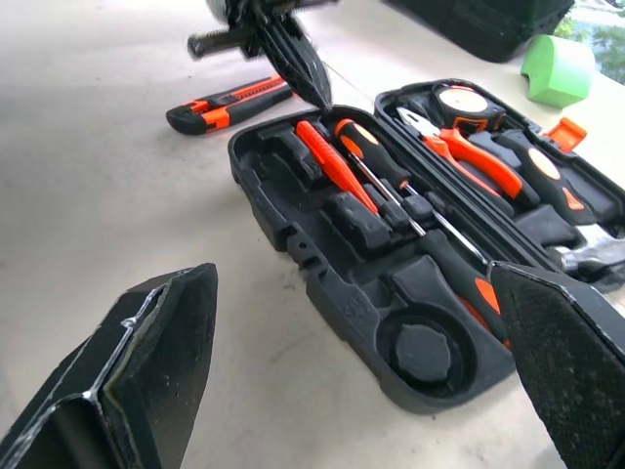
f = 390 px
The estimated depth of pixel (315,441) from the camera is 20.6 centimeters.
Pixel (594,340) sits 6.3 centimeters from the camera.
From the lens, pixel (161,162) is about 31.5 centimeters away.
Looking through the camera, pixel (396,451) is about 20.7 centimeters away.
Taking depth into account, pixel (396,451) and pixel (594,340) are 17.6 centimeters apart.
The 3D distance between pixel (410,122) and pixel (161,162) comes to 22.4 centimeters.
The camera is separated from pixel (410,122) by 35.7 centimeters.
